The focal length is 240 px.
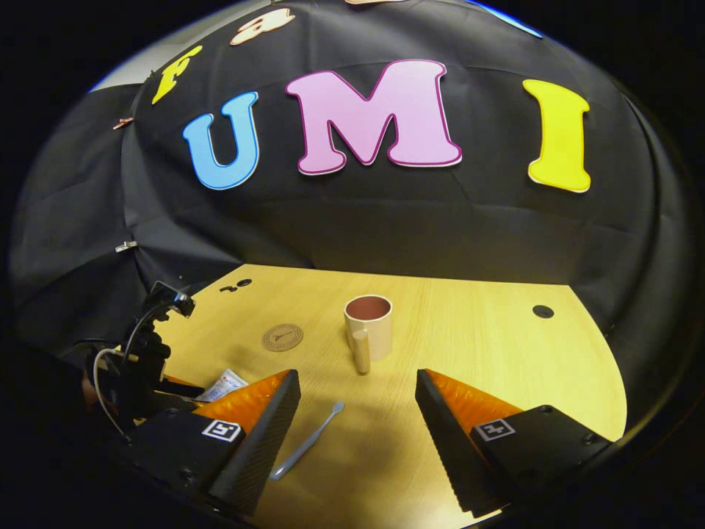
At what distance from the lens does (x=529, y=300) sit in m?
0.433

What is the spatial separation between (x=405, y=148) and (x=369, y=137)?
0.079 meters

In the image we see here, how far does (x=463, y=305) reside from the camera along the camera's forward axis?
1.542ft

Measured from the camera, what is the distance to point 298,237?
660 millimetres

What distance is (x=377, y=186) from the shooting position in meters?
0.488

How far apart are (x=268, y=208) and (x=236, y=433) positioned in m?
0.638

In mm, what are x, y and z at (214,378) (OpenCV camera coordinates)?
(-261, 238, 338)

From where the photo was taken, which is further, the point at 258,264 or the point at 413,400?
the point at 258,264

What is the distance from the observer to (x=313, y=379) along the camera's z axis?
13.27 inches

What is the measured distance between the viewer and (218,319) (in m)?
0.529

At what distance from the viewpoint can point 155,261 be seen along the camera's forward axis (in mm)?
737

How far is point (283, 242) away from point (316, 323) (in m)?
0.331

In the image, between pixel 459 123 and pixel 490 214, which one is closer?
pixel 459 123

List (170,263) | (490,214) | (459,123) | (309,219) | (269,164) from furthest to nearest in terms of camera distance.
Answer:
1. (170,263)
2. (309,219)
3. (269,164)
4. (490,214)
5. (459,123)

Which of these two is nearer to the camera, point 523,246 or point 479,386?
point 479,386

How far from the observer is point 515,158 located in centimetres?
34.5

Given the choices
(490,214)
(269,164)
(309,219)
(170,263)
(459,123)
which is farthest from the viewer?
(170,263)

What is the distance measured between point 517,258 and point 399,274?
320 mm

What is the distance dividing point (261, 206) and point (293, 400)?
0.612 m

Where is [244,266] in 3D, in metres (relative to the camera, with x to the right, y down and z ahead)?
(-0.426, 0.005, 0.864)

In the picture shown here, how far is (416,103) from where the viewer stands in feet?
1.145

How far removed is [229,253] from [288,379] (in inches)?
32.65

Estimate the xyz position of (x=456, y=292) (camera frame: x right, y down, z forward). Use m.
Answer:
(0.247, 0.075, 0.522)
